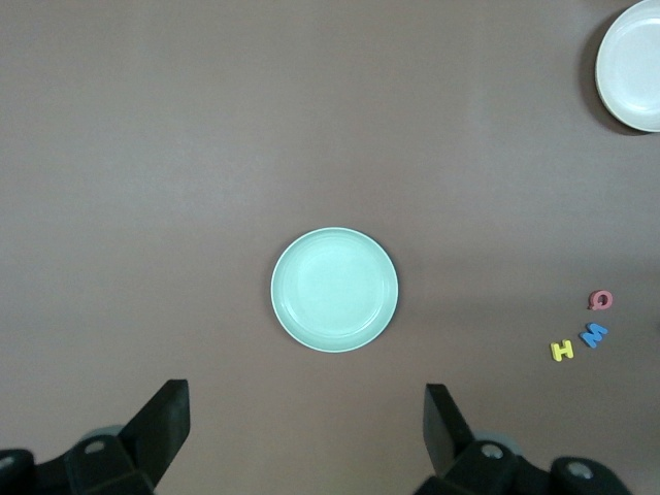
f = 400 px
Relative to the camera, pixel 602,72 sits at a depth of 24 inches.
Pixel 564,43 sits 25 inches from the camera.
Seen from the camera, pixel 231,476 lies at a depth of 27 inches.
